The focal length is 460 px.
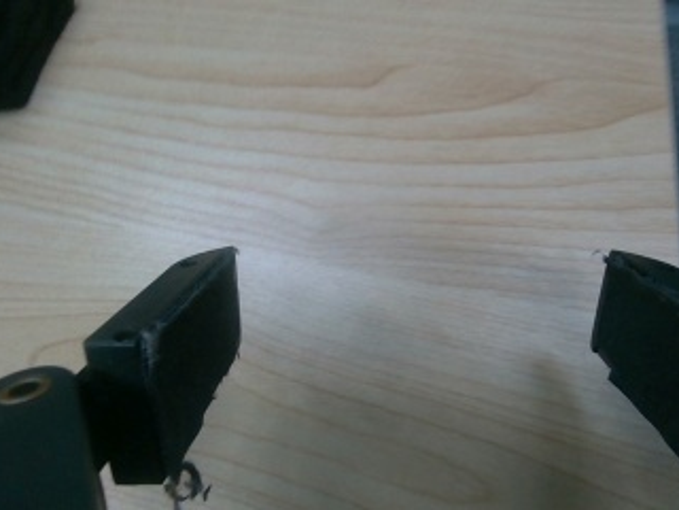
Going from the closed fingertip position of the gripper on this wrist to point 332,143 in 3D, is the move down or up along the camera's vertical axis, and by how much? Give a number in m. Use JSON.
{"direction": "up", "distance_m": 0.047}

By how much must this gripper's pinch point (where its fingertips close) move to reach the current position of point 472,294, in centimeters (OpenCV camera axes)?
(2.1, 0.2, 1.5)

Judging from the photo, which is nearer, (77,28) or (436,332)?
(436,332)

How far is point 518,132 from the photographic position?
149 millimetres

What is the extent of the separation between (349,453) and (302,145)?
0.099 m

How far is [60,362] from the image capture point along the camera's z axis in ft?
0.448

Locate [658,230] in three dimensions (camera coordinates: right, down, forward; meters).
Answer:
(0.092, -0.007, 0.126)

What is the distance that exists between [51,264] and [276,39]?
0.386 ft

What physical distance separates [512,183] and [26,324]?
6.09 inches

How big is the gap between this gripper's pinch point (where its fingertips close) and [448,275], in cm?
2.4

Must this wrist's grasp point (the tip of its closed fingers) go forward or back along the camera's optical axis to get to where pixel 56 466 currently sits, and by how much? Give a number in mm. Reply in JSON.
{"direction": "back", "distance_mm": 60}

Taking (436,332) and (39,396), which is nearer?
(39,396)

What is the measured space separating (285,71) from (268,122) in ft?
0.086

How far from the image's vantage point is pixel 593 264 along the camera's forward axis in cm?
12.5

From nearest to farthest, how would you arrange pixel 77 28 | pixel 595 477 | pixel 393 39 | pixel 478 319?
pixel 595 477
pixel 478 319
pixel 393 39
pixel 77 28

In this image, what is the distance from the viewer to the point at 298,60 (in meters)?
0.180

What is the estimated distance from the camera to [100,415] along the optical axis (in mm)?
68

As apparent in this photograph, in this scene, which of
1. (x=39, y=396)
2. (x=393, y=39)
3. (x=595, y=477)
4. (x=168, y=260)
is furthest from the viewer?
(x=393, y=39)

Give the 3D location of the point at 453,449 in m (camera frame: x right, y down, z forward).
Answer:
(0.028, 0.047, 0.110)

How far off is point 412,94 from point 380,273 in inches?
2.79

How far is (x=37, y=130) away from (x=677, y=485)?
232 millimetres

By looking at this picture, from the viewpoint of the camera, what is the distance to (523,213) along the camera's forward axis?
5.34 inches

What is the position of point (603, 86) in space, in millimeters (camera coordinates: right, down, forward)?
(92, -59, 153)

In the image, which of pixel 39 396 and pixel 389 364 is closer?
pixel 39 396

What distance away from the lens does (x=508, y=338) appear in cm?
11.9

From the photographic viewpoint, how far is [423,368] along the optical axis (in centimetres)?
12.0

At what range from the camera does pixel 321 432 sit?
0.383ft
